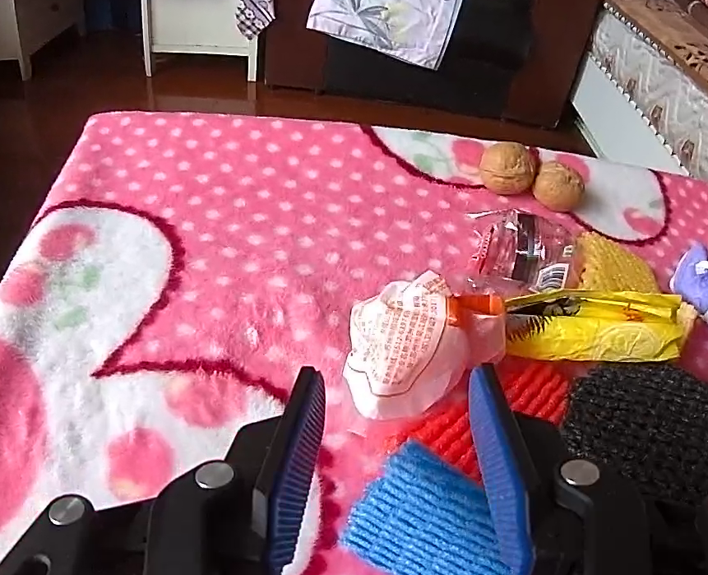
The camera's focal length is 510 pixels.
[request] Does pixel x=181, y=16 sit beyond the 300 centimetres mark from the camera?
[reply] No
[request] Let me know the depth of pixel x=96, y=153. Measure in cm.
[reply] About 30.6 centimetres
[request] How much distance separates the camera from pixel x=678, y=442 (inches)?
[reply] About 6.4 inches
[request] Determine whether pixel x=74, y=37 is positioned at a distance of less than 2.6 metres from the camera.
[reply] Yes
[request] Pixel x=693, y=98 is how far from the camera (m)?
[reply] About 0.782 metres
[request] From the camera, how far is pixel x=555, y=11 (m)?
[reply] About 1.150 metres
